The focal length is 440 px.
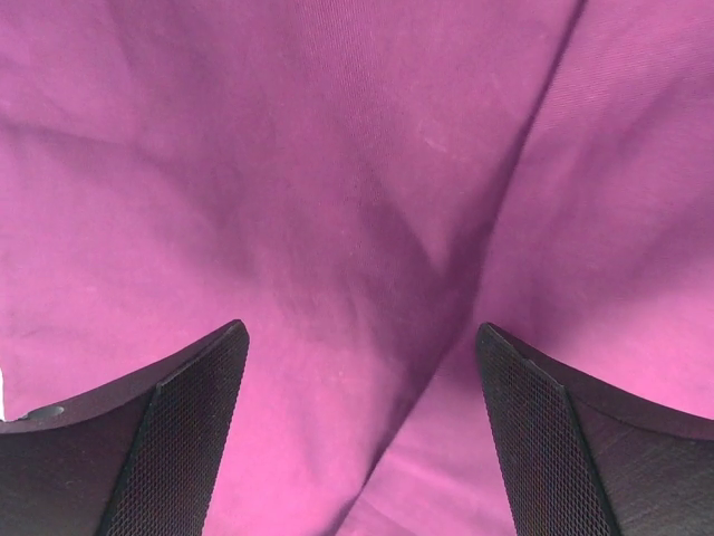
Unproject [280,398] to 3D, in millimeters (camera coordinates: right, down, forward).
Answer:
(-40, 61, 209)

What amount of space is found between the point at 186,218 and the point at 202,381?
0.252 ft

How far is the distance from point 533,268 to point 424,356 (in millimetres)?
61

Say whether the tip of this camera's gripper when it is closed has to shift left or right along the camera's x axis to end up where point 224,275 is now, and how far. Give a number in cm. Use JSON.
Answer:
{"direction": "left", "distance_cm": 5.5}

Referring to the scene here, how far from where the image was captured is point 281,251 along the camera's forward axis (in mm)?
169

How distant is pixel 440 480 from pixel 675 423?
19.8 centimetres

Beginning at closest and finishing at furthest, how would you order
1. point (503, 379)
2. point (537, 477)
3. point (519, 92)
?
point (537, 477)
point (503, 379)
point (519, 92)

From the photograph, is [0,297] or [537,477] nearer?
[537,477]

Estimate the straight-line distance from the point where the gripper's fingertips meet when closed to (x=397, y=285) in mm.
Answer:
34

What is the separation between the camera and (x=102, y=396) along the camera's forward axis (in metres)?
0.08

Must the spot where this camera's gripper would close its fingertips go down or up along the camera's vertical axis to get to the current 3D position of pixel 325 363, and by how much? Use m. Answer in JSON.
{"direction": "down", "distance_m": 0.021}

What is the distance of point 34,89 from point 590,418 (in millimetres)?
181

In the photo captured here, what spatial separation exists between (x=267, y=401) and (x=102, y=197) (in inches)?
4.54

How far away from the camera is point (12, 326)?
188mm

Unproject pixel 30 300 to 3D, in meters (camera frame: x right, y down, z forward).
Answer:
(-0.141, 0.013, 0.181)

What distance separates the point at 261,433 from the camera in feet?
0.73

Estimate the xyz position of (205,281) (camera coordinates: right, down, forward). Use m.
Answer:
(-0.064, 0.004, 0.176)

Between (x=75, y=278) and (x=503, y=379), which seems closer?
(x=503, y=379)

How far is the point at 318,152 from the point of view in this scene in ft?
0.49

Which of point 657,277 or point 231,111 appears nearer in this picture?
point 231,111

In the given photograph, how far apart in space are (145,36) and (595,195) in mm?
159

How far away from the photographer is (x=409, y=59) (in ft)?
0.44

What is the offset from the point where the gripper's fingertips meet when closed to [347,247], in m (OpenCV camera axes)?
(-0.005, -0.030, 0.019)

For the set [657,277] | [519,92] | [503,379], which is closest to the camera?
[503,379]

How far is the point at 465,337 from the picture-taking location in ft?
0.62

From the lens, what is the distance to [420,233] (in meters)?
0.17

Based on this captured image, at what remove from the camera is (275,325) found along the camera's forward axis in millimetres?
187
